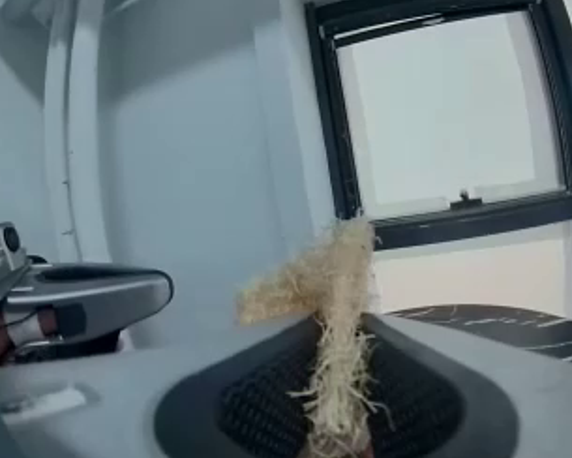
Which is at less depth: the point at column 107, row 228 or the point at column 227, row 224? the point at column 227, row 224
the depth at the point at column 332, row 192? around 0.959 m
Does the point at column 370, row 186 sit beyond the 0.8 m mark from the camera? Yes or no? yes
What's the straight distance from the point at column 104, row 87 over to the point at column 332, row 192? around 0.954 m
The point at column 434, row 77 — depth? around 0.821 m
